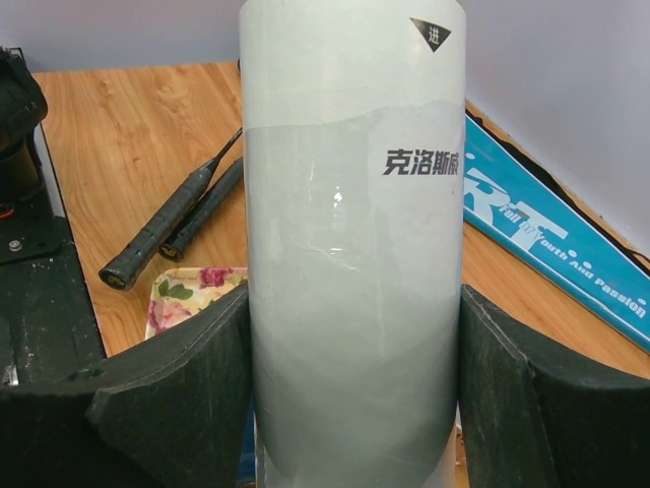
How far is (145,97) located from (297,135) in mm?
639

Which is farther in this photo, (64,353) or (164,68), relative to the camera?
(164,68)

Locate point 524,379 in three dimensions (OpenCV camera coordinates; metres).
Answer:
(0.035, 0.024, 0.075)

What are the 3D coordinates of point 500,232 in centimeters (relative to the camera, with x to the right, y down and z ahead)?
(24.0, -1.6, 58.1)

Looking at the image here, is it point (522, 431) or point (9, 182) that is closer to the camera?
point (522, 431)

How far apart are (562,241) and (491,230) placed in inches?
4.23

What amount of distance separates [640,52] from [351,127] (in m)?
0.710

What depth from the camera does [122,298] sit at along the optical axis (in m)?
0.433

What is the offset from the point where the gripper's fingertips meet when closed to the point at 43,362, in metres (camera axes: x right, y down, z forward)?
(-0.240, 0.082, 0.230)

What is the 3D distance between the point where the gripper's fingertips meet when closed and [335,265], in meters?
0.053

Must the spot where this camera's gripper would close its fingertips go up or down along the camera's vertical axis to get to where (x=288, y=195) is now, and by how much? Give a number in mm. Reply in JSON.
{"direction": "up", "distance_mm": 28}

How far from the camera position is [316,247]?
0.320ft

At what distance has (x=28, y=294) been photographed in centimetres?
41.7

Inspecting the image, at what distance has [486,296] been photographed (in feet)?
1.707

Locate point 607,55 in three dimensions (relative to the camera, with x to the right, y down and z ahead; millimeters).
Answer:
(428, -285, 624)

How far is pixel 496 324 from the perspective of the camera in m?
0.099

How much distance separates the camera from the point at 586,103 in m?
0.669

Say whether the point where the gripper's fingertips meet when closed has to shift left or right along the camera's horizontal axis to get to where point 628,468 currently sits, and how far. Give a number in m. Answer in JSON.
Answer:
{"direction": "right", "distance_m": 0.034}

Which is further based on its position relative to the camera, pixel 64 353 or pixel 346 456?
pixel 64 353

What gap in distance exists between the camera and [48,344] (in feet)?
1.278

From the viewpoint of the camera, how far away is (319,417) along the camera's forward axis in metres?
0.104

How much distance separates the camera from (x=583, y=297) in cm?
53.1

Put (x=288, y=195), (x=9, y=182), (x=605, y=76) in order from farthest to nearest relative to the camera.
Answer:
(x=605, y=76) → (x=9, y=182) → (x=288, y=195)

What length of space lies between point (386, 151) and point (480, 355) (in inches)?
2.08

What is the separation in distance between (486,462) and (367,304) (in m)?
0.045

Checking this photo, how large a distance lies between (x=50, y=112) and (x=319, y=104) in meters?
0.629

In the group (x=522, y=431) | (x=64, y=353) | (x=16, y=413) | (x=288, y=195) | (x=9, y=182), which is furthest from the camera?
(x=9, y=182)
